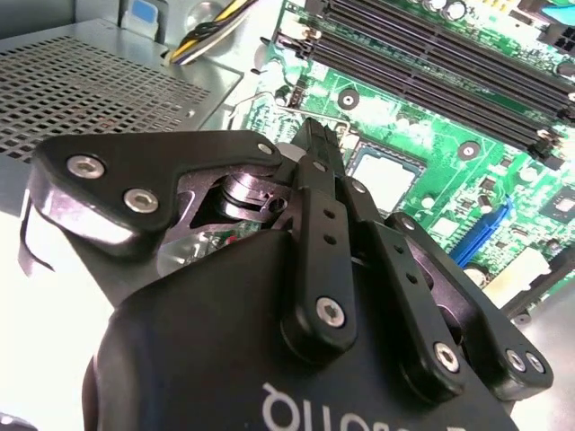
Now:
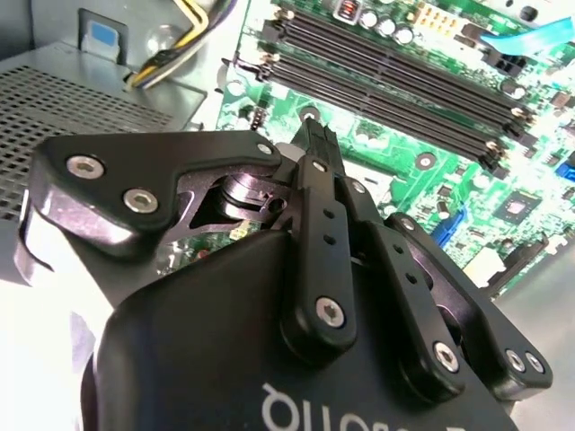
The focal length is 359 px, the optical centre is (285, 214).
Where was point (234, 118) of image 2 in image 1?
[271, 99]
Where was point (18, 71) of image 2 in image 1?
[59, 40]
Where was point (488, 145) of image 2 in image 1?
[539, 133]
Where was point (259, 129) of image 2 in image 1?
[295, 111]
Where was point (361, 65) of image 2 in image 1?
[407, 44]
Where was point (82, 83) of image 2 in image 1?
[121, 55]
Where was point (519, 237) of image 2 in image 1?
[567, 238]
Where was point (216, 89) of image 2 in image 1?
[252, 69]
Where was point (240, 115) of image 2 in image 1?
[277, 96]
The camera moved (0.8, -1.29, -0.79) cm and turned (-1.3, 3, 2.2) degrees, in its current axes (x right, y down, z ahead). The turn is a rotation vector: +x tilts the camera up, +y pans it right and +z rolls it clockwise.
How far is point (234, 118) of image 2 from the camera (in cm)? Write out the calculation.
Same point in image 1: (271, 99)
Lens distortion: small
Without the rotation = (271, 99) rotated by (1.3, -3, -2.2) degrees = (247, 90)
Parallax in y = 90 - 118 = -28 px
Pixels from centre = 90 - 214 = -124 px
Depth = (focal length * move down - pixels from centre * move ahead) / parallax = (359 * (-1.29) - (-124) * (-0.79)) / (-28) = (-463.11 - 97.96) / (-28) = -561.07 / (-28) = 20.0 cm
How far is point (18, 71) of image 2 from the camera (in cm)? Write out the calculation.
Same point in image 1: (59, 40)
Lens distortion: small
Without the rotation = (59, 40) rotated by (1.3, -3, -2.2) degrees = (22, 33)
Parallax in y = 33 - 71 = -38 px
Pixels from centre = 33 - 214 = -181 px
Depth = (focal length * move down - pixels from centre * move ahead) / parallax = (359 * (-1.29) - (-181) * (-0.79)) / (-38) = (-463.11 - 142.99) / (-38) = -606.1 / (-38) = 16.0 cm
